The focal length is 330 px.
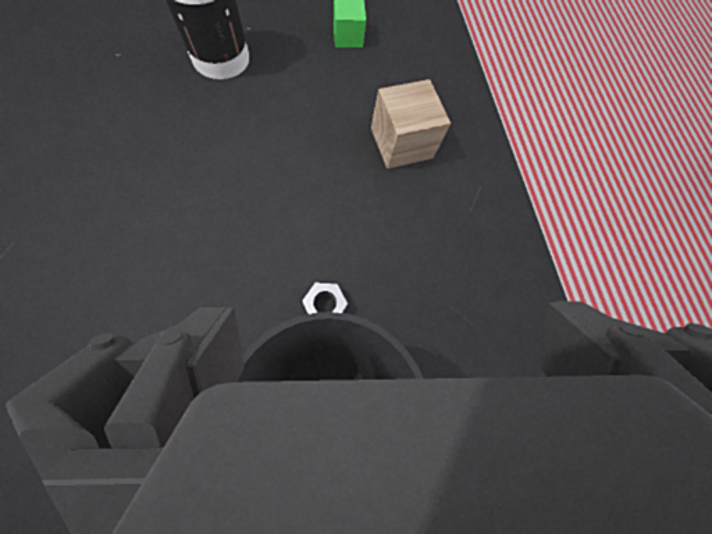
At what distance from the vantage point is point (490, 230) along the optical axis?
262 mm

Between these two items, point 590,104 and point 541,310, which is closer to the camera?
point 541,310

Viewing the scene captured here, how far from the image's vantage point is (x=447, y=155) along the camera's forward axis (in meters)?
0.280

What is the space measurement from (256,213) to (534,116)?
146.5 cm

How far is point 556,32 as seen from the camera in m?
1.491

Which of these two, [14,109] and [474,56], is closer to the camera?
[14,109]

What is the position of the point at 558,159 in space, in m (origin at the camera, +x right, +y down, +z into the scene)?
(0.790, -0.421, 1.277)

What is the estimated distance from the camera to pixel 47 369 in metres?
0.204

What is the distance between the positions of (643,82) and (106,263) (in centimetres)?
205.6

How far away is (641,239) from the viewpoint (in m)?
1.202

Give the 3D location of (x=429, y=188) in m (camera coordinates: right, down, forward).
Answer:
(0.060, -0.064, 0.268)

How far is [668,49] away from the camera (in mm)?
1527

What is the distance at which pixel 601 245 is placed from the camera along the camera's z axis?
1180 mm

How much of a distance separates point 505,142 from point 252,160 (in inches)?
8.59

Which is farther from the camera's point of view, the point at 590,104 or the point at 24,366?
the point at 590,104

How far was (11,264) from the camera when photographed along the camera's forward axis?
0.221 meters

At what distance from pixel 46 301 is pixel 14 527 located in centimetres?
12.7
